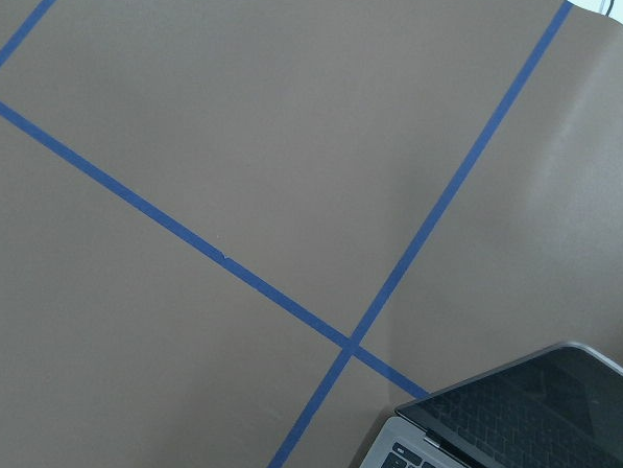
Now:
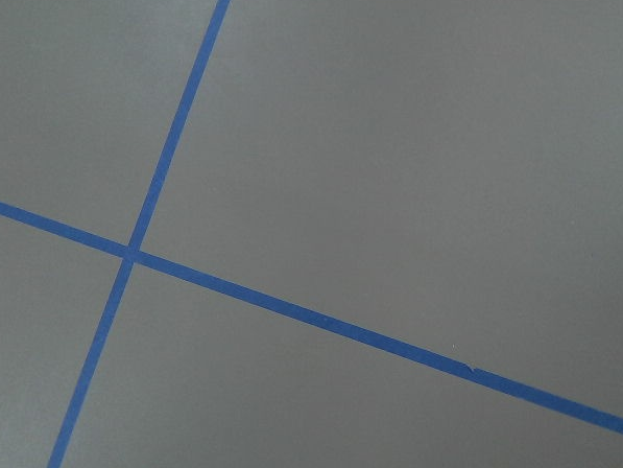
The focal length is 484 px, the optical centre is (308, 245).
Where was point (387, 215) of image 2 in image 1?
[200, 124]
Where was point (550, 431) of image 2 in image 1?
[268, 318]
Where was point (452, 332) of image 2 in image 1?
[220, 227]
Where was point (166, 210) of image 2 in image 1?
[17, 64]
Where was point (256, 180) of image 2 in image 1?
[103, 63]
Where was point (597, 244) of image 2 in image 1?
[347, 192]
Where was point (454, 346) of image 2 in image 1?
[218, 237]
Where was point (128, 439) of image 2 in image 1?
out of view
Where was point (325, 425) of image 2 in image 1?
[95, 272]
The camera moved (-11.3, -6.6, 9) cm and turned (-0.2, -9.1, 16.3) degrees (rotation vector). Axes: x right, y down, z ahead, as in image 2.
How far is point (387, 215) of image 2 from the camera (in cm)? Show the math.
Match in image 1: (200, 124)
Lens distortion: small
Corrected for the turn = (200, 124) rotated by (0.2, 9.1, -16.3) degrees = (249, 149)
Shift in x = 249 - 387 = -138 px
Pixels from centre = 249 - 308 = -59 px
Depth = (focal length * move right - pixels from centre * move ahead) / shift = (484 * (-11.3) - (-59) * 9) / (-138) = (-5469.2 - (-531)) / (-138) = -4938.2 / (-138) = 35.8 cm
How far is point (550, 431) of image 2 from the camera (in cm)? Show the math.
Match in image 1: (268, 318)
Lens distortion: small
Corrected for the turn = (268, 318) rotated by (0.2, 9.1, -16.3) degrees = (366, 314)
Shift in x = 366 - 550 = -184 px
Pixels from centre = 366 - 308 = 58 px
Depth = (focal length * move right - pixels from centre * move ahead) / shift = (484 * (-11.3) - 58 * 9) / (-184) = (-5469.2 - 522) / (-184) = -5991.2 / (-184) = 32.6 cm
